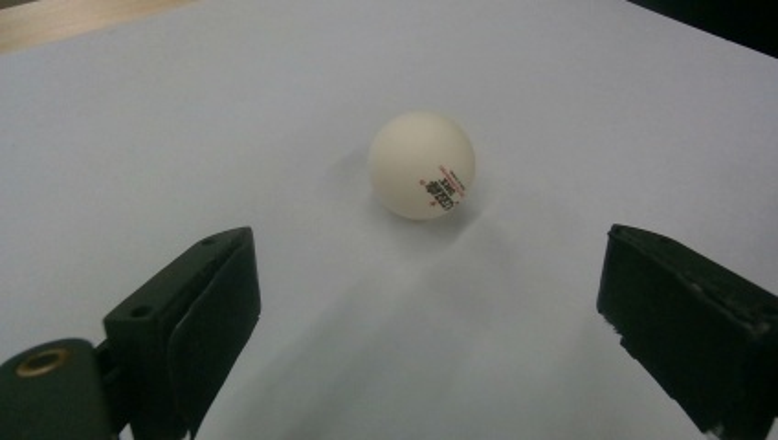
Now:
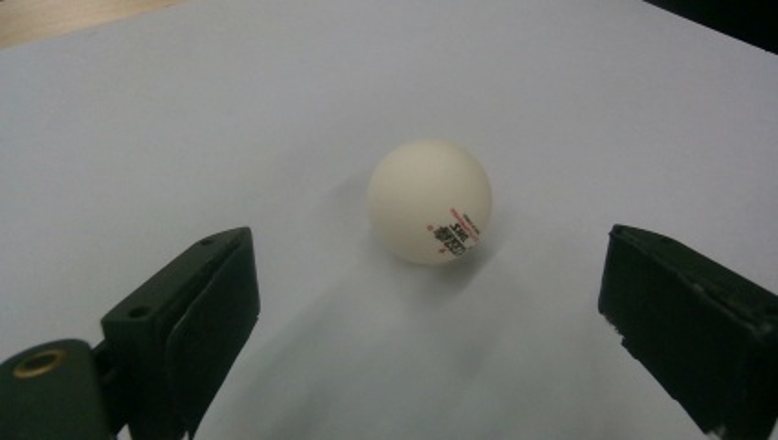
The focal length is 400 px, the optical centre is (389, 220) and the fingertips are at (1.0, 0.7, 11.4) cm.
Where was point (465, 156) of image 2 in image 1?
[451, 125]
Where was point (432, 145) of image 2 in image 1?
[423, 115]
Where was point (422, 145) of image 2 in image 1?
[414, 115]
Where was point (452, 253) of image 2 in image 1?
[441, 207]
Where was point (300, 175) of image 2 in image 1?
[304, 153]
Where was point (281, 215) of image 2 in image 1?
[289, 188]
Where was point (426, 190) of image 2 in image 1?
[418, 151]
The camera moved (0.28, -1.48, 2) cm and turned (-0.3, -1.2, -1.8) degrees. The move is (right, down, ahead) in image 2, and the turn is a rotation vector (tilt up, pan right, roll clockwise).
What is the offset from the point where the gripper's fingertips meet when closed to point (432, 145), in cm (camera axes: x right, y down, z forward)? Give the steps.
Same point in image 1: (423, 115)
Lens distortion: small
Corrected for the turn = (423, 115) rotated by (0.3, 1.2, 1.8) degrees = (435, 114)
Parallax in y = 114 - 145 = -31 px
Pixels from centre = 114 - 220 = -106 px
Depth = (focal length * move down - pixels from centre * move ahead) / parallax = (400 * (-1.48) - (-106) * 2) / (-31) = (-592 - (-212)) / (-31) = -380 / (-31) = 12.3 cm
Right of the camera = (x - centre x) * depth / focal length = (432 - 389) * 12.3 / 400 = 1.3 cm
Down from the camera = (y - centre y) * depth / focal length = (145 - 220) * 12.3 / 400 = -2.3 cm
From the fingertips = (right, down, depth) - fingertips = (1.3, -2.3, 12.3) - (1.0, 0.7, 11.4) = (0.3, -3.0, 0.9) cm
If I closed now, would that point be between the fingertips? no
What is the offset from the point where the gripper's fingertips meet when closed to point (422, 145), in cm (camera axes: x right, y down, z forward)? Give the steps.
Same point in image 1: (414, 115)
Lens distortion: small
Corrected for the turn = (414, 115) rotated by (0.3, 1.2, 1.8) degrees = (426, 114)
Parallax in y = 114 - 145 = -31 px
Pixels from centre = 114 - 220 = -106 px
Depth = (focal length * move down - pixels from centre * move ahead) / parallax = (400 * (-1.48) - (-106) * 2) / (-31) = (-592 - (-212)) / (-31) = -380 / (-31) = 12.3 cm
Right of the camera = (x - centre x) * depth / focal length = (422 - 389) * 12.3 / 400 = 1.0 cm
Down from the camera = (y - centre y) * depth / focal length = (145 - 220) * 12.3 / 400 = -2.3 cm
From the fingertips = (right, down, depth) - fingertips = (1.0, -2.3, 12.3) - (1.0, 0.7, 11.4) = (0.0, -3.0, 0.9) cm
If I closed now, would that point be between the fingertips? no
